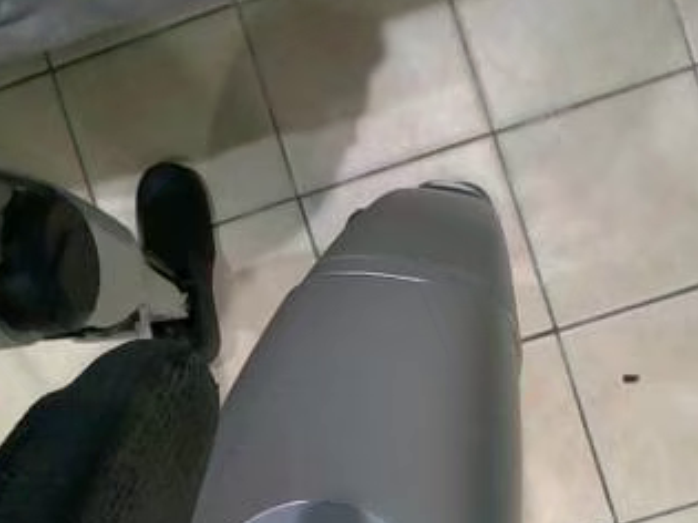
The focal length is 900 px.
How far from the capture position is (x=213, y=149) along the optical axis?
748 millimetres

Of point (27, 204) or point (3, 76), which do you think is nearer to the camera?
point (27, 204)

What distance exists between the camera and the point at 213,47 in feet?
2.44

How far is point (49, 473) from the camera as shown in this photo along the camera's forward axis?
0.07 m

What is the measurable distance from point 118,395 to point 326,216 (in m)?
0.66

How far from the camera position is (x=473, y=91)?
2.359ft

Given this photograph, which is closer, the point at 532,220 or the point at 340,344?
the point at 340,344

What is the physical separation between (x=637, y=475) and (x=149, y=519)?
710mm

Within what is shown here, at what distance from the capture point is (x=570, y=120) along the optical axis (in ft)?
2.34

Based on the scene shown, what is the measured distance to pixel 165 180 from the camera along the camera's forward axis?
0.73 metres

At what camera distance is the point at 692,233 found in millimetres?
708

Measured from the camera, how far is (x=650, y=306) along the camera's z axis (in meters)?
0.71

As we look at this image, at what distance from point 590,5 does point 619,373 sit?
0.975ft

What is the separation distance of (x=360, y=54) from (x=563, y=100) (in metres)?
0.17

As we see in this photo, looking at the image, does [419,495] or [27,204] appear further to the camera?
[27,204]

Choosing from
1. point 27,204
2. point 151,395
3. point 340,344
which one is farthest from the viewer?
point 27,204

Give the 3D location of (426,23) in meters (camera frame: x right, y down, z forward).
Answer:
(0.063, -0.189, 0.720)

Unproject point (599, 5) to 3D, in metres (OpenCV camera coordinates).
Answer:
(0.199, -0.203, 0.706)

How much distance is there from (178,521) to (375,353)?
125 mm

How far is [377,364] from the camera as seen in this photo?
0.21m

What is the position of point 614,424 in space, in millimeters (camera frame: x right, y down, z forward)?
(222, 136, 723)

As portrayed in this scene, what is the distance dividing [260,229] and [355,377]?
1.810ft

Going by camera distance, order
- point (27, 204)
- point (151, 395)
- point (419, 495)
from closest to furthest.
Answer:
point (151, 395), point (419, 495), point (27, 204)
